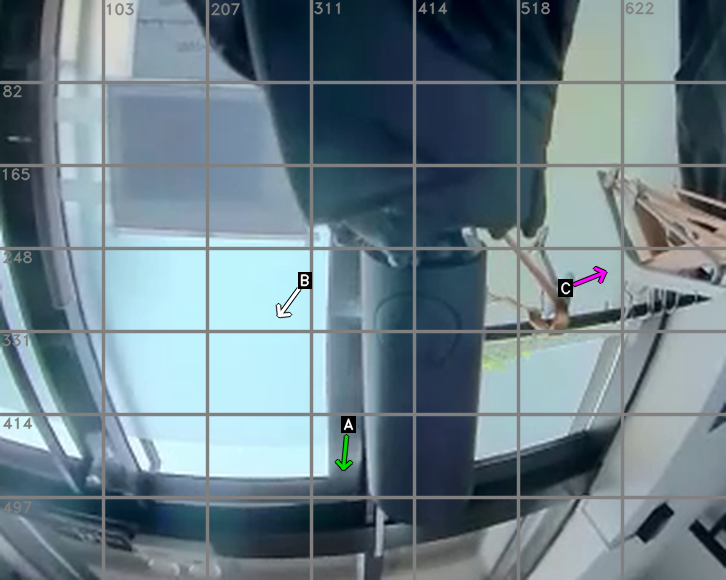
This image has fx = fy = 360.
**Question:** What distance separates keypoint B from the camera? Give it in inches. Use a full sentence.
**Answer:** From where the picture was taken, keypoint B is about 33.5 inches away.

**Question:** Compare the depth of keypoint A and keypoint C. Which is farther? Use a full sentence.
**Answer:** Comparing how far keypoint A and keypoint C are from the camera, the farther is keypoint A.

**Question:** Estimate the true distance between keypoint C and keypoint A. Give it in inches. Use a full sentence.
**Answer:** The segment joining keypoint C and keypoint A has a length of 39.0 inches.

